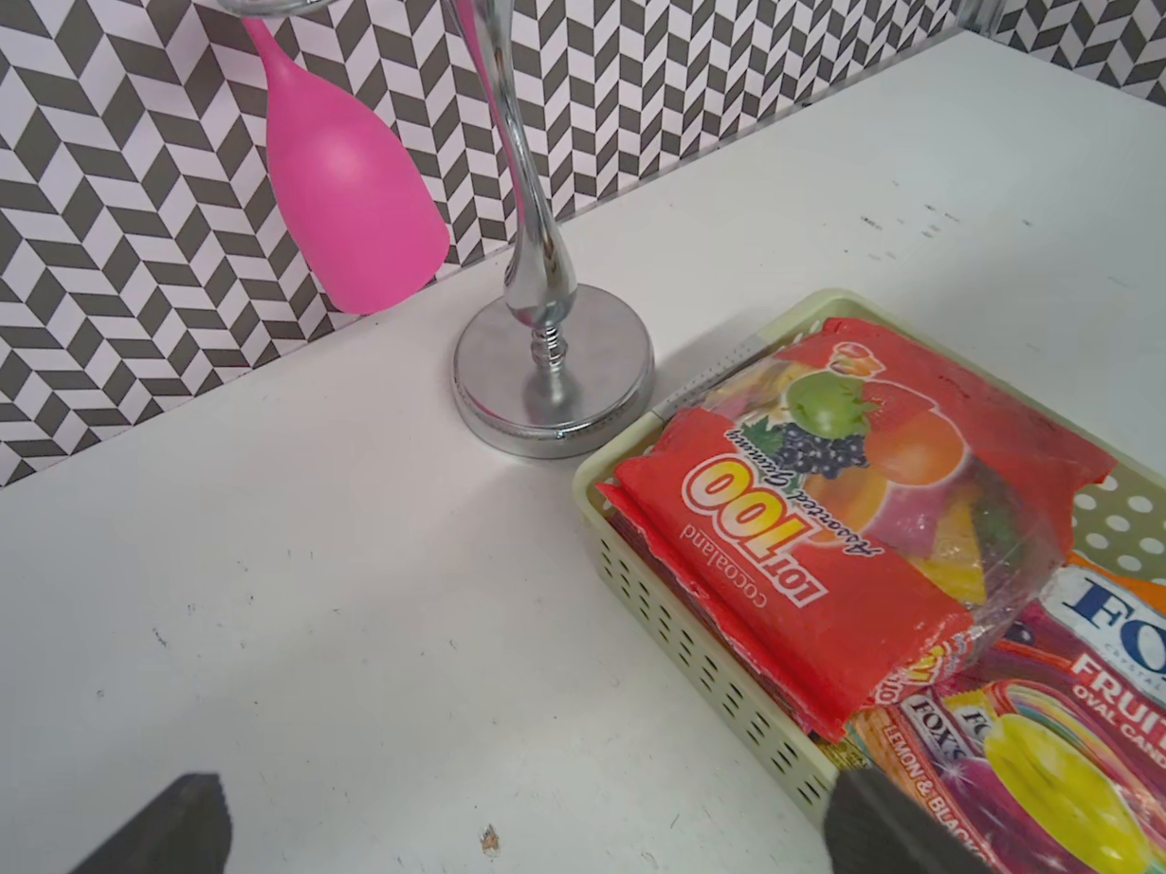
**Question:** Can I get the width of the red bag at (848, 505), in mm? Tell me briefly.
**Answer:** Best guess: 166 mm.

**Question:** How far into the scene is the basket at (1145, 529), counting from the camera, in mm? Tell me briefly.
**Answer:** The basket at (1145, 529) sits about 296 mm away.

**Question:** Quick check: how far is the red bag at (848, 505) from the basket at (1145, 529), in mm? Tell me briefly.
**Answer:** Looks like 159 mm.

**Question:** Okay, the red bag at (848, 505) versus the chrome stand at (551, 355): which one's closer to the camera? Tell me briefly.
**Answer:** Closer: the red bag

